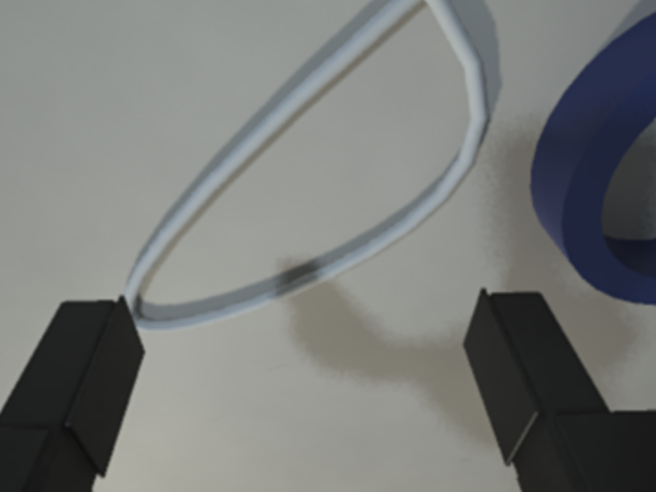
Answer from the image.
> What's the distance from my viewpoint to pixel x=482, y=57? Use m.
0.134 meters from the camera.
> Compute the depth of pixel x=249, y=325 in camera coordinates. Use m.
0.196 meters or so.
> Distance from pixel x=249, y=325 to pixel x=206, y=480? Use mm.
They're about 135 millimeters apart.
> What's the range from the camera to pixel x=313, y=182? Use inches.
6.2 inches, roughly.
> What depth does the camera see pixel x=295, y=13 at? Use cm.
Roughly 12.5 centimeters.
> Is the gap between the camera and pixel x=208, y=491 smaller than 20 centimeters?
no
